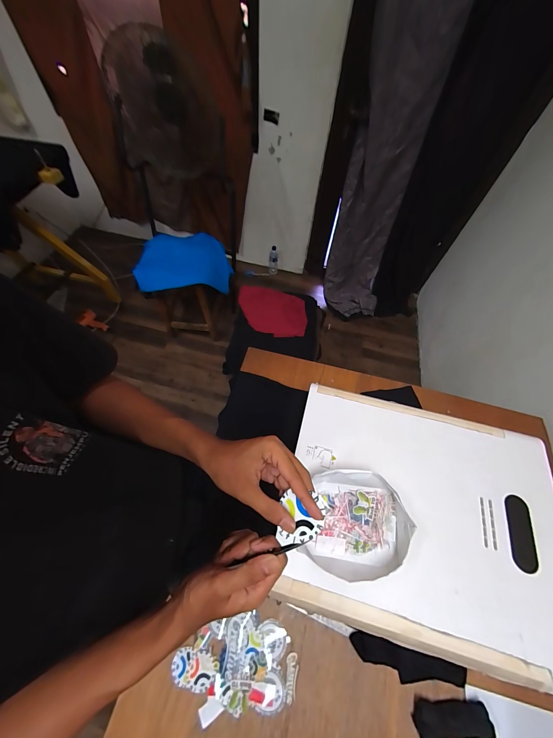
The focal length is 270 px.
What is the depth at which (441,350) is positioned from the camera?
205.2 centimetres

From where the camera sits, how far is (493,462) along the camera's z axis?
1.817ft

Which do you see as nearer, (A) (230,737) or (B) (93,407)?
(B) (93,407)

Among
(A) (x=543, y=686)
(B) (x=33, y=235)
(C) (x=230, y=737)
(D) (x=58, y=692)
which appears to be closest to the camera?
(D) (x=58, y=692)

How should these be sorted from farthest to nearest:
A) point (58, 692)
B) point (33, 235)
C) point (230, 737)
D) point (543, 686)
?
1. point (33, 235)
2. point (230, 737)
3. point (543, 686)
4. point (58, 692)

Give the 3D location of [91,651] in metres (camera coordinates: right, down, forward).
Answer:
(-0.196, 0.298, 0.290)

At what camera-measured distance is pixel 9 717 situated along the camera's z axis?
0.257 metres

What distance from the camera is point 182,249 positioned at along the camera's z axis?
1496mm

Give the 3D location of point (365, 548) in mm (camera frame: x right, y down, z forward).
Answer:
(151, 304, 467)

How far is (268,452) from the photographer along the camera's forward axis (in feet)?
1.038

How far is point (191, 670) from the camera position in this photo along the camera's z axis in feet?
1.674

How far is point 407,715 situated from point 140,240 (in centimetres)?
285.7

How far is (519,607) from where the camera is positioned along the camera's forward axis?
0.438 meters

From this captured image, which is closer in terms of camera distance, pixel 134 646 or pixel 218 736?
pixel 134 646

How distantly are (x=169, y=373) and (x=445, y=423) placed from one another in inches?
59.45

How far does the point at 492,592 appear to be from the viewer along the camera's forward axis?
0.448m

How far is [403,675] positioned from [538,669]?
226mm

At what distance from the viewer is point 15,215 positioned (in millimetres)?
1439

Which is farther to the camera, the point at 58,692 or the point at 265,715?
the point at 265,715

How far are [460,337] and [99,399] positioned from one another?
2.250 m

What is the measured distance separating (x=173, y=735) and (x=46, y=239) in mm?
2042

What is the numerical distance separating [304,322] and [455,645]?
101.0cm

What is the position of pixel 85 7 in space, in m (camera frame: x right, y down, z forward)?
(-0.824, -1.561, 1.188)
